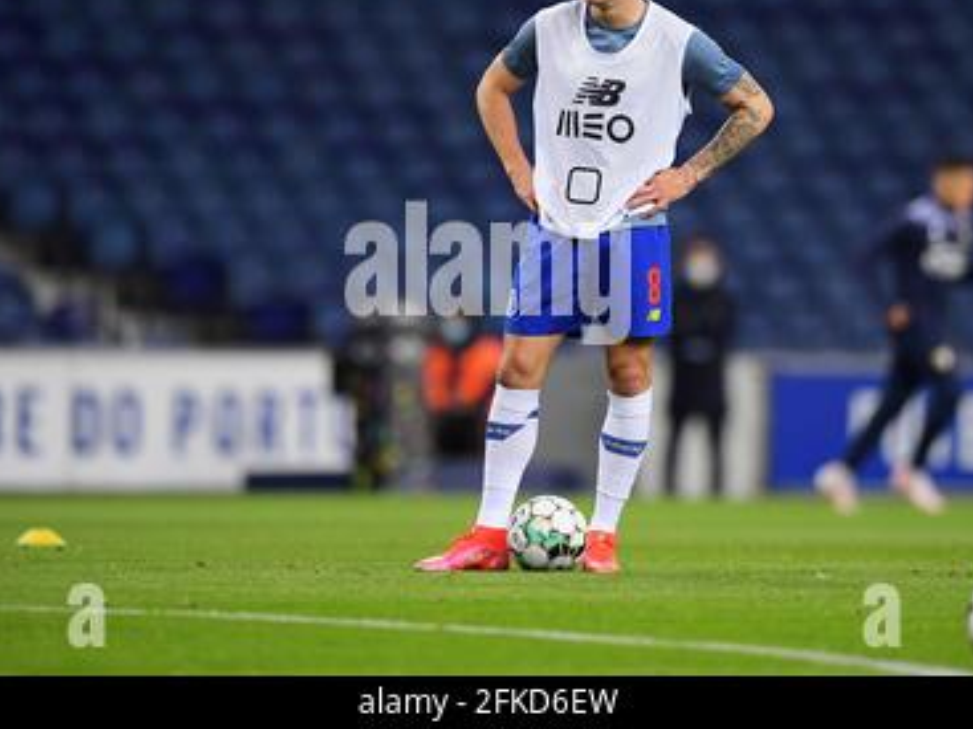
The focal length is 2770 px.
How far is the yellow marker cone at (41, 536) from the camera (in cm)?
1185.9
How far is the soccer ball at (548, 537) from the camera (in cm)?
1003.1
